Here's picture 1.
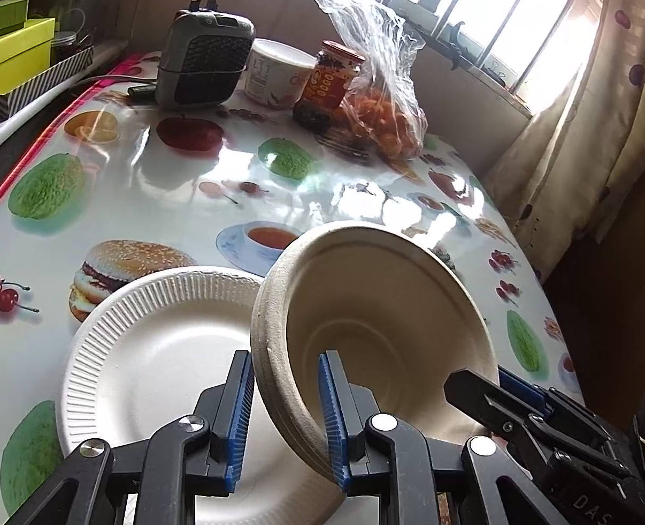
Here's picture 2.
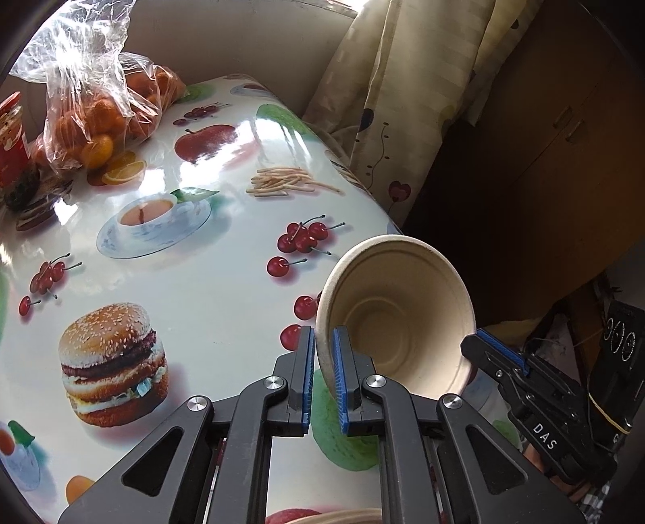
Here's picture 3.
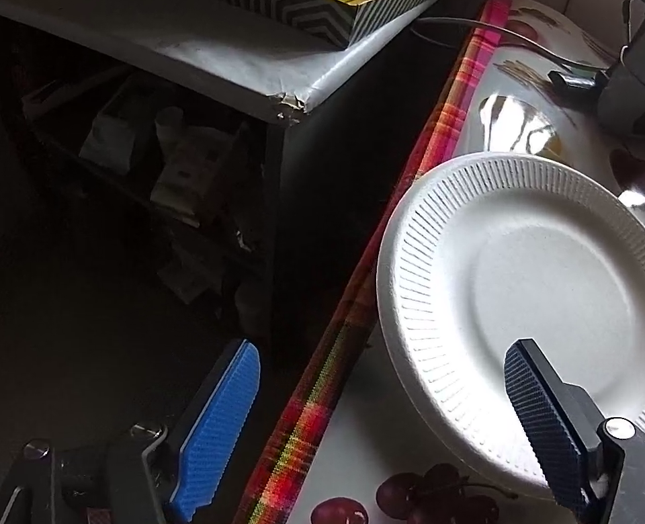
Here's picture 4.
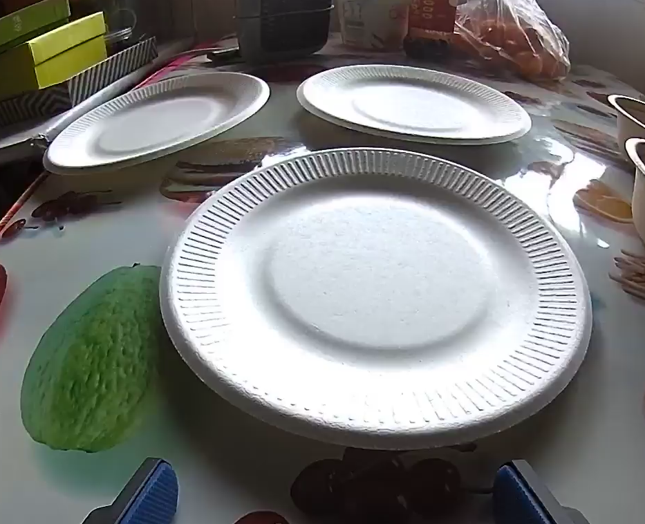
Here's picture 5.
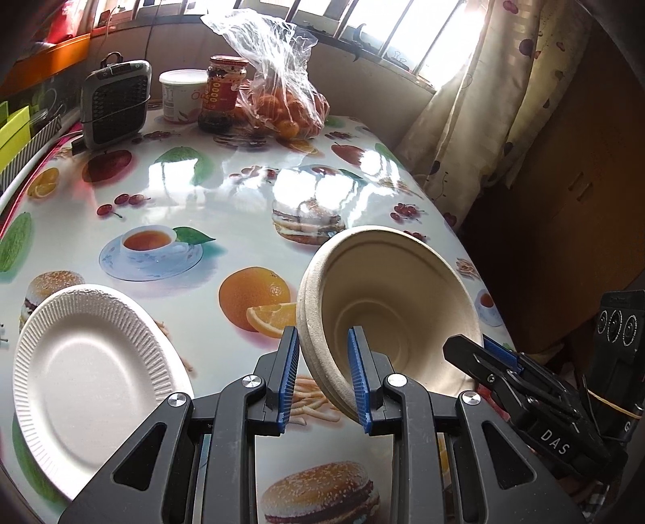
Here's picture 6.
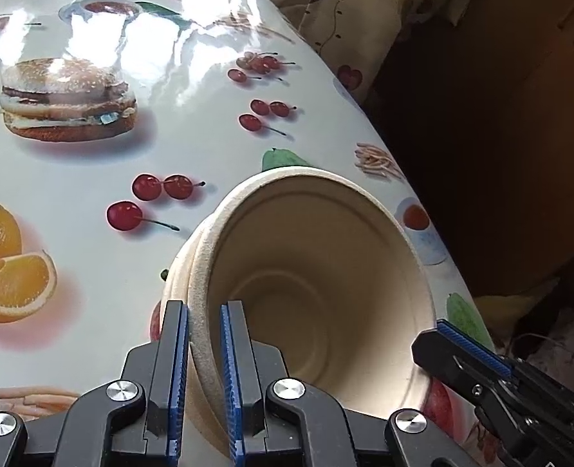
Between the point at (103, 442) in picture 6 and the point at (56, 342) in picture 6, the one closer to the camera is the point at (103, 442) in picture 6.
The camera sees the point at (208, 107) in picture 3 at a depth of 19.5 inches.
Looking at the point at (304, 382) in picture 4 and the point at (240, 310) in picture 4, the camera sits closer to the point at (304, 382) in picture 4.
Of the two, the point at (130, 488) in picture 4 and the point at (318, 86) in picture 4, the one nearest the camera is the point at (130, 488) in picture 4.
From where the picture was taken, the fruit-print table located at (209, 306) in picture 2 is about 6.4 inches away.
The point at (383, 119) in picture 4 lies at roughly 11.5 inches from the camera.
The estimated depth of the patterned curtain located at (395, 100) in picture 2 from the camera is 12.5 inches.
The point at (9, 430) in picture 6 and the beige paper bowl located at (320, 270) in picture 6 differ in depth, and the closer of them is the point at (9, 430) in picture 6.
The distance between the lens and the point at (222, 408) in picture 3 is 3.5 inches.
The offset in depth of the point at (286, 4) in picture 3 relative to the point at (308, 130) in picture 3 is -2.3 inches.
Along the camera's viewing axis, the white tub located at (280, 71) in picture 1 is 16.7 inches out.
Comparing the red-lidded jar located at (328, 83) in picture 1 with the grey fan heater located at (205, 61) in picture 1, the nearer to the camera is the grey fan heater.
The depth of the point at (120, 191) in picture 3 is 20.3 inches.
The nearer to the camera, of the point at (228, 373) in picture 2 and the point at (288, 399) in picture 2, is the point at (288, 399) in picture 2.
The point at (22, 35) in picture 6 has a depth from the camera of 8.7 inches.
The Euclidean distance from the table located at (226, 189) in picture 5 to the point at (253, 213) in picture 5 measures 2.1 inches.
